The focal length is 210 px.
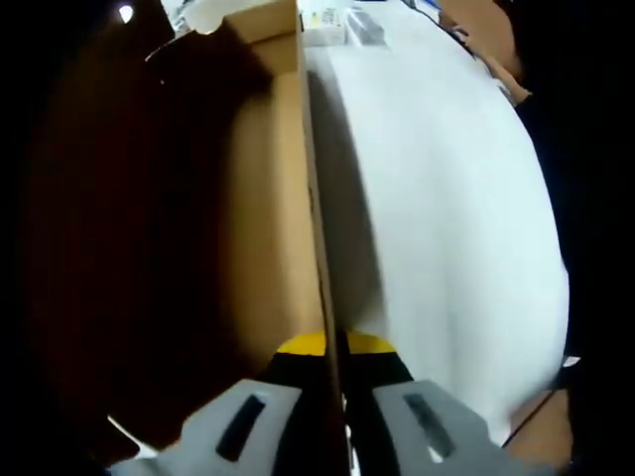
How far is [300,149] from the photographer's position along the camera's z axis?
0.493ft

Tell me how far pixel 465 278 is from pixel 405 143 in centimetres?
11.2

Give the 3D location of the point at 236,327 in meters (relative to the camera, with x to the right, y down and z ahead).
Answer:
(-0.070, 0.064, 0.133)

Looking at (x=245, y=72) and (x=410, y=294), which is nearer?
(x=410, y=294)

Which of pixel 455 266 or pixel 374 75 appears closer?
pixel 455 266

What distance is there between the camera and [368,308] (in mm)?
128

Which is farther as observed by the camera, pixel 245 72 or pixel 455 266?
pixel 245 72

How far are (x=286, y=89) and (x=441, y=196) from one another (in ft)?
0.56

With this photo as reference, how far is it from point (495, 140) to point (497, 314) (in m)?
0.17

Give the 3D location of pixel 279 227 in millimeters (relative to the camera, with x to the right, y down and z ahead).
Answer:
(-37, -9, 142)

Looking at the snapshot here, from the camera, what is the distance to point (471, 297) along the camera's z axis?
0.410ft

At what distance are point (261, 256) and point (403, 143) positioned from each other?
136mm

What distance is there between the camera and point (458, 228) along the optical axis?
0.13 m

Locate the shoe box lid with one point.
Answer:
[316, 198]

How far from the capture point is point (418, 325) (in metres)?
0.12

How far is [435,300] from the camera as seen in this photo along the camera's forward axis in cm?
12.6

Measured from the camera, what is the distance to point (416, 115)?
0.15 m

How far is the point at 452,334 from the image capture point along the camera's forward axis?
122 millimetres
